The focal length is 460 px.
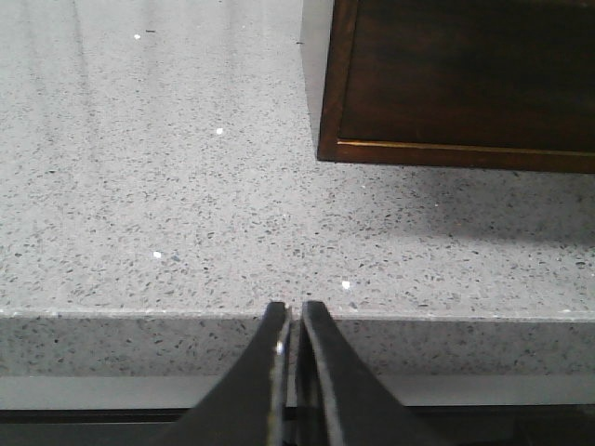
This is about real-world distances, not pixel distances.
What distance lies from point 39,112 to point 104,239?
0.522ft

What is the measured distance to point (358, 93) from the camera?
26.3 centimetres

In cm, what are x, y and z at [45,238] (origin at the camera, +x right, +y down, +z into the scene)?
(-11.8, 1.6, 21.5)

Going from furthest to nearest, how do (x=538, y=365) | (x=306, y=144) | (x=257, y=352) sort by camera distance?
(x=306, y=144), (x=538, y=365), (x=257, y=352)

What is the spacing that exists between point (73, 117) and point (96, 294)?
0.18m

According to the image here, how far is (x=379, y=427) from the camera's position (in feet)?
0.21

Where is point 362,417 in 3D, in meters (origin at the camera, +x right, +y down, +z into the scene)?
(0.009, 0.031, 0.067)

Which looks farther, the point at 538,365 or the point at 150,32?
the point at 150,32

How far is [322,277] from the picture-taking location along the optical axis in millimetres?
206

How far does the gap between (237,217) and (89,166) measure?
3.90 inches

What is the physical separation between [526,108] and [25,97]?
342 mm

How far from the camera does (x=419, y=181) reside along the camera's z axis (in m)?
0.28

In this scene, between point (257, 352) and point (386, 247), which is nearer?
point (257, 352)

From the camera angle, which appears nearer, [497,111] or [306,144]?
[497,111]

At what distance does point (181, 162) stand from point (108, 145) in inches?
2.00

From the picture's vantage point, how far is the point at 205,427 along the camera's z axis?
2.51 inches

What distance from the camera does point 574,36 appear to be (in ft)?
0.80

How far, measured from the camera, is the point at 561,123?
0.27m

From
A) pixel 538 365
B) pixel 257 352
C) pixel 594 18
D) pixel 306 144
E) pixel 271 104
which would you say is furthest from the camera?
pixel 271 104

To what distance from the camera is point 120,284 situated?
0.639 feet

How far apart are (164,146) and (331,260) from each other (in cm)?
14.3

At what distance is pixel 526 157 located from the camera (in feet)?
0.94

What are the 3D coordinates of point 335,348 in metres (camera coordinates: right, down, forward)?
(0.007, 0.028, 0.088)
